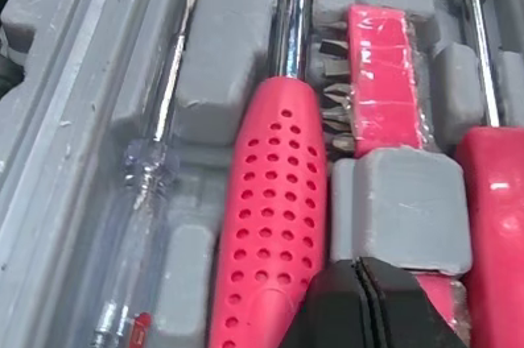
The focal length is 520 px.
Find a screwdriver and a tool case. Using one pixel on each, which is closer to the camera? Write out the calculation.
Screwdriver: at (272, 231), depth ≈ 10.3 cm
Tool case: at (90, 13), depth ≈ 13.1 cm
Depths: 10.3 < 13.1
Closer to the camera: screwdriver
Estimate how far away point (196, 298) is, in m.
0.097
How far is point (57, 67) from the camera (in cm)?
12.0
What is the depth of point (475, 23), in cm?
15.4
